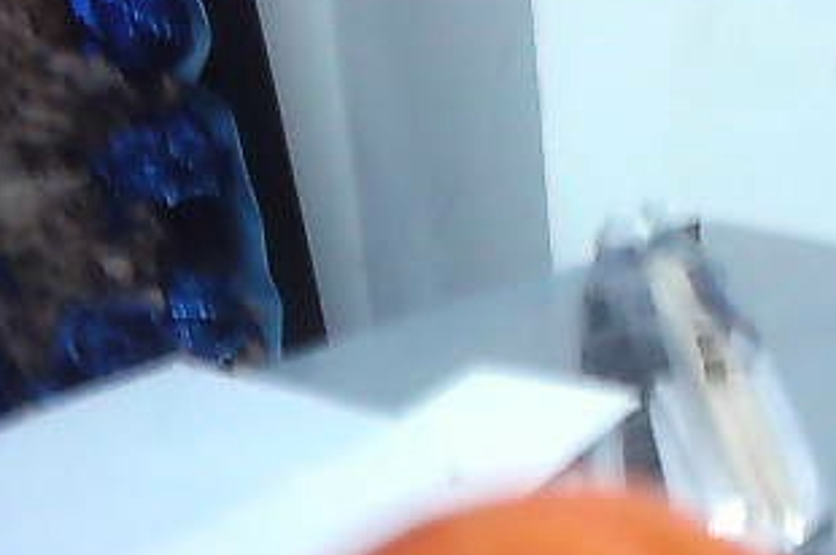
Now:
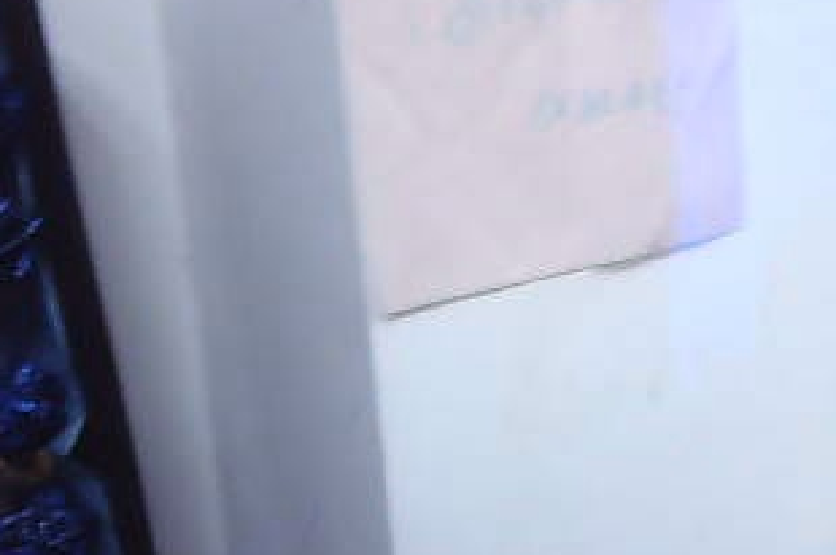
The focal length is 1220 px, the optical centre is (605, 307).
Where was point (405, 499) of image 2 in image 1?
[565, 158]
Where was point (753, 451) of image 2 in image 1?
out of view
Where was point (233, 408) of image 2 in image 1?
[368, 69]
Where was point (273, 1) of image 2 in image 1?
out of view
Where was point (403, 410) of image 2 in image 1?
[565, 54]
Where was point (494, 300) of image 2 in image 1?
out of view
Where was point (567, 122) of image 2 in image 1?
out of view
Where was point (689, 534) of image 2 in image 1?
out of view
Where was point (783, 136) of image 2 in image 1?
out of view
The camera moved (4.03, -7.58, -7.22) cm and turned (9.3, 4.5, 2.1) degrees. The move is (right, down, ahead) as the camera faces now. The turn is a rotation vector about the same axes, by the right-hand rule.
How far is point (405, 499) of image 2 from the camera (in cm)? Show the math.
Match in image 1: (565, 158)
Lens distortion: small
With the camera's turn undone = (565, 158) rotated by (-9.3, -4.5, -2.1) degrees = (467, 360)
Disparity in y = 360 - 499 = -139 px
Pixels from centre = 360 - 307 = 53 px
Depth = (focal length · move down - pixels from centre · move ahead) / disparity = (1220 · (-7.58) - 53 · (-7.22)) / (-139) = (-9247.6 - (-382.66)) / (-139) = -8864.94 / (-139) = 63.8 cm
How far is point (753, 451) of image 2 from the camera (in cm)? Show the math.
Match in image 1: out of view, so can't triangulate
Depth by eye ≈ 82.8 cm
